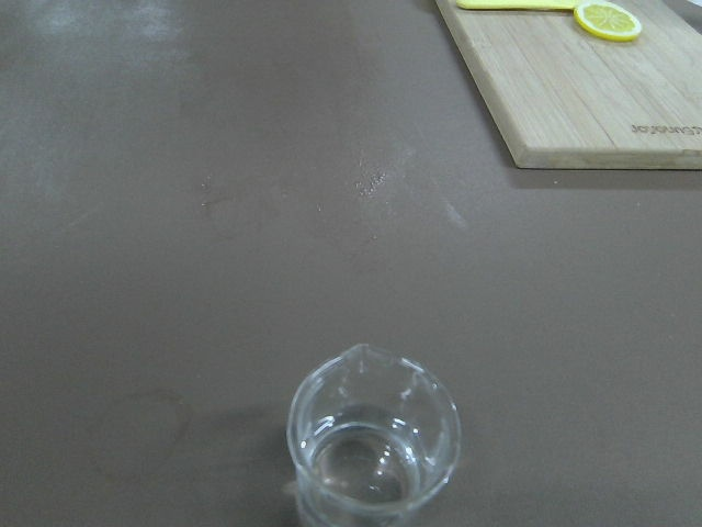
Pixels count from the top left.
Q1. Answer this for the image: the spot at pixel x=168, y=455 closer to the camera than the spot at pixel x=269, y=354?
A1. Yep

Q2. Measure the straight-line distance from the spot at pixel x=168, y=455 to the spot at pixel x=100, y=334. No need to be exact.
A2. 7 cm

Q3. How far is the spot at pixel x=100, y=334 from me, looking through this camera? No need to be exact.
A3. 23 cm

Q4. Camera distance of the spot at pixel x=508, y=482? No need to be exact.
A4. 20 cm

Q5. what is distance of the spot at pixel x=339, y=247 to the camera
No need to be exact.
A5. 28 cm

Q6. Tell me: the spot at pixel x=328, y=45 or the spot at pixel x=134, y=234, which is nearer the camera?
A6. The spot at pixel x=134, y=234

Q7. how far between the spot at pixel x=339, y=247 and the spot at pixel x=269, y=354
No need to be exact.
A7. 8 cm

